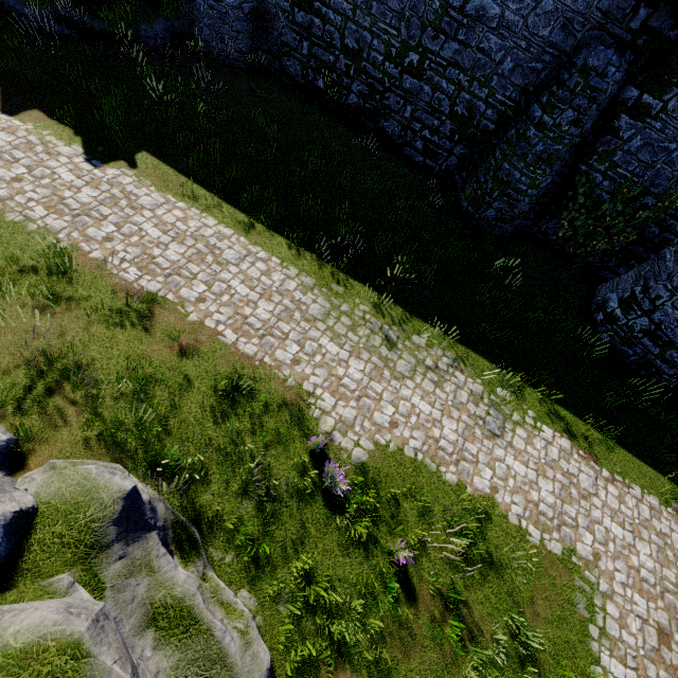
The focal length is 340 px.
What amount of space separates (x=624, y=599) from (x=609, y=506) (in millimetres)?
1937

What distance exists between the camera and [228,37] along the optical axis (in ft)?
44.8

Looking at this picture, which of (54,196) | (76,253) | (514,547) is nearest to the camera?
(514,547)

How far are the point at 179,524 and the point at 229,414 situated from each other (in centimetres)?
211

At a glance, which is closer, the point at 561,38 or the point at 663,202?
the point at 561,38

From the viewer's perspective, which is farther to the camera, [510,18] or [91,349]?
[510,18]

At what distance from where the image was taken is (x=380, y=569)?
20.5 ft

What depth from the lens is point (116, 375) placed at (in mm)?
6367

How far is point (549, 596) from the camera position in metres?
7.09

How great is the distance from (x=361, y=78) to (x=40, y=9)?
1115 centimetres

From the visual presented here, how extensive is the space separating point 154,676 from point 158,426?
140 inches

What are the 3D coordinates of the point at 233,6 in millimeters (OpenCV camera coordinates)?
(-4040, -12728, 12992)

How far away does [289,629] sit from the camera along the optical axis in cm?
563

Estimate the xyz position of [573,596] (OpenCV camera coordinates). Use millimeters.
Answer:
(5013, 5511, 7242)

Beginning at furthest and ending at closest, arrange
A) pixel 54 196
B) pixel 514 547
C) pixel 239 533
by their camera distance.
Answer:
1. pixel 54 196
2. pixel 514 547
3. pixel 239 533

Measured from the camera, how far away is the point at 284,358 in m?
8.14

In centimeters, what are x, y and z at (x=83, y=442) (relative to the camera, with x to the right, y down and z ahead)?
(-431, 174, 571)

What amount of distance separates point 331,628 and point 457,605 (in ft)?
8.48

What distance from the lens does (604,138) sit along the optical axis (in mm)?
11578

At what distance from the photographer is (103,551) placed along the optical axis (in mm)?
4188

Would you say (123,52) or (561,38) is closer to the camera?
(561,38)

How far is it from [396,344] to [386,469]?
3363mm

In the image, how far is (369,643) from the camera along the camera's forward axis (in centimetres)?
584
